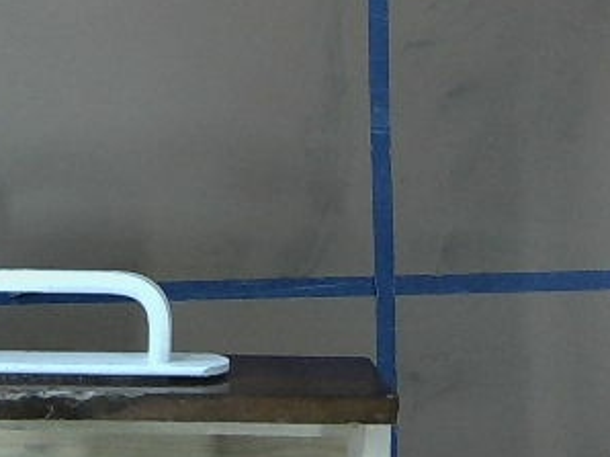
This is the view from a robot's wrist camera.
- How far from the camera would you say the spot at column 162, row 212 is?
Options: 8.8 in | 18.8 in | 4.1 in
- 18.8 in
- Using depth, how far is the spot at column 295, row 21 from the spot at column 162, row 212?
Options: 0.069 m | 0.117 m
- 0.117 m
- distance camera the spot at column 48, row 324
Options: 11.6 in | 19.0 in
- 19.0 in
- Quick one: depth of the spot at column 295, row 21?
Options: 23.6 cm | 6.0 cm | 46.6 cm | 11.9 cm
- 46.6 cm
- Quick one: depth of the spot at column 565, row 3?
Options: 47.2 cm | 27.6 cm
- 47.2 cm
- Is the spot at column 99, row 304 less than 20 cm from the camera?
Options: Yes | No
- No
